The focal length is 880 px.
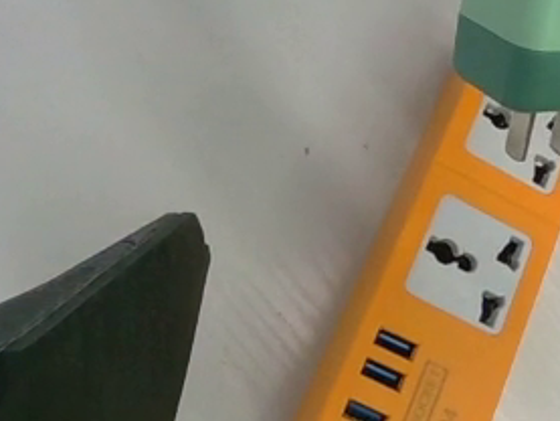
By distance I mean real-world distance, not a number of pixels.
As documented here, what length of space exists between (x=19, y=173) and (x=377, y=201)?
0.11 m

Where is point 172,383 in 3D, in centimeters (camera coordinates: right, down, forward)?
(-1.5, 2.6, 14.1)

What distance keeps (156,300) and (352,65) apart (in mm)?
187

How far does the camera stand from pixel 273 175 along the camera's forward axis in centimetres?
29.1

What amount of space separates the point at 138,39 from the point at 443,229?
0.12 metres

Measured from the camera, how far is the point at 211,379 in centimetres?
27.6

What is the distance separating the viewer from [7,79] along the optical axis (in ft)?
0.93

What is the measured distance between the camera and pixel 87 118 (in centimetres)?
28.4

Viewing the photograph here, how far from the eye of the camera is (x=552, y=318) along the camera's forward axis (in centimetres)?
29.9

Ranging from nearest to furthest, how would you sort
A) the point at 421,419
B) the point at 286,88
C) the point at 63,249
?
the point at 421,419
the point at 63,249
the point at 286,88

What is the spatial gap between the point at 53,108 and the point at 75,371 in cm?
18.8

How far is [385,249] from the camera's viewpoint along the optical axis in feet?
0.89

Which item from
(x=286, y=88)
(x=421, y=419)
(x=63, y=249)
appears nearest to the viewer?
(x=421, y=419)

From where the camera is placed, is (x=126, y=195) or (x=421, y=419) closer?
(x=421, y=419)

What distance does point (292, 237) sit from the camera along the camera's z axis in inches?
11.36

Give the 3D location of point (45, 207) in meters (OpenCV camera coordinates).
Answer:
(-0.067, -0.002, 0.277)

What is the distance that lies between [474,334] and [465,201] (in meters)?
0.04

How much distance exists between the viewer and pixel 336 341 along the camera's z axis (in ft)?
0.89

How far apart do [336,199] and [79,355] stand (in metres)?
0.19

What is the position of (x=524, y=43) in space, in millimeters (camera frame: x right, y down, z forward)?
(44, -30, 153)

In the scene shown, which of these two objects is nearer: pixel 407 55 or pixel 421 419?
pixel 421 419

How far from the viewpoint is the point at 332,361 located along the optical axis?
26.4 centimetres

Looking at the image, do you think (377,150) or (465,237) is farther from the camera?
(377,150)
